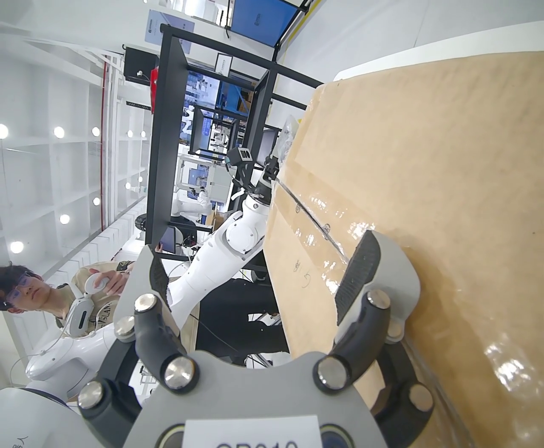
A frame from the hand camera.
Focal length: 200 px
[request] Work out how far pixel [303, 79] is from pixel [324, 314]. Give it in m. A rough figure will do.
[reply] ~0.79 m
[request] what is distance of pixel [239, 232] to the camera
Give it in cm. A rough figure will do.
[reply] About 47 cm.
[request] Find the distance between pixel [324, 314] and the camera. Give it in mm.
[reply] Maybe 156 mm.
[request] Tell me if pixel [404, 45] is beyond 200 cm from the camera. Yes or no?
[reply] no
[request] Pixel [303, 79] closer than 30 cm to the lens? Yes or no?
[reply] no
